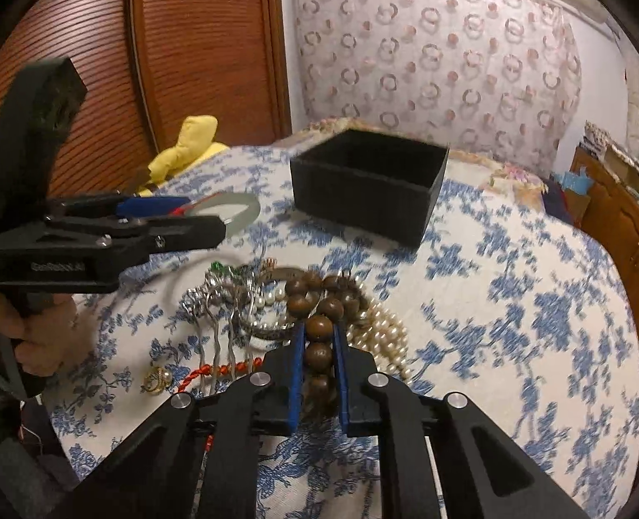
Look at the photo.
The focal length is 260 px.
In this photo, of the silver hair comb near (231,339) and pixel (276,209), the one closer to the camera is the silver hair comb near (231,339).
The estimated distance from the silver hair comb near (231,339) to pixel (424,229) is 16.6 cm.
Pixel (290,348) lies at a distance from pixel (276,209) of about 19.0 cm.
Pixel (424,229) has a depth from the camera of 19.4 cm.
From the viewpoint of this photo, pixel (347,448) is 10.7 cm away.
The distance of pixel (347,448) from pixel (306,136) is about 128.2 cm.
